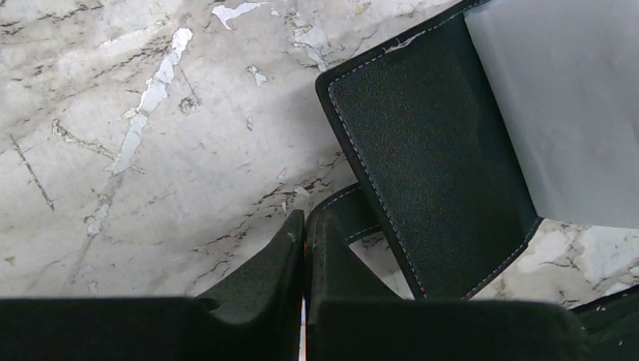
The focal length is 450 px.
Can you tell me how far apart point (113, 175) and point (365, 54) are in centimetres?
10.9

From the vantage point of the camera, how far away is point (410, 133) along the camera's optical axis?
0.162 meters

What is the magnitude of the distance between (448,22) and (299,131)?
0.073 m

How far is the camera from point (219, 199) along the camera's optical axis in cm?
18.7

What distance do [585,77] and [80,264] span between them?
0.665ft

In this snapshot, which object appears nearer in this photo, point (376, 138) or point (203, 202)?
point (376, 138)

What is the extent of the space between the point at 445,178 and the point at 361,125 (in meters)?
0.042

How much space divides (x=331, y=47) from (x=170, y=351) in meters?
0.161

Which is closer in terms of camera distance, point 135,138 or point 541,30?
point 541,30

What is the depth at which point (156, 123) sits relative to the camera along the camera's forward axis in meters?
0.177

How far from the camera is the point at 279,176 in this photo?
0.616 ft

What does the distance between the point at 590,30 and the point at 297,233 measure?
0.364 feet

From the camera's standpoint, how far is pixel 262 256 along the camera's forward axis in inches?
4.03

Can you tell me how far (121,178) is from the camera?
0.181 m

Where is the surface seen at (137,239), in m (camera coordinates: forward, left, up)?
(0.187, 0.075, -0.024)

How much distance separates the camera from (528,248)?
20.9 cm

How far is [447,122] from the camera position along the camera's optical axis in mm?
170

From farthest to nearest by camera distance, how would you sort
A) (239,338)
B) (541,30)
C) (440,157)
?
(440,157), (541,30), (239,338)

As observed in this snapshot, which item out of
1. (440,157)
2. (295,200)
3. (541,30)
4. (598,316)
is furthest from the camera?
(598,316)

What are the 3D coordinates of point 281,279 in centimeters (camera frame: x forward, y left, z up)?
(8.8, 0.7, -1.9)

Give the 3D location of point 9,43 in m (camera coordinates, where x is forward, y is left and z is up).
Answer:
(0.165, 0.114, 0.050)

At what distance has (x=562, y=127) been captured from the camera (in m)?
0.161

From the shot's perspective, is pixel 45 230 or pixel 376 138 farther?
pixel 45 230
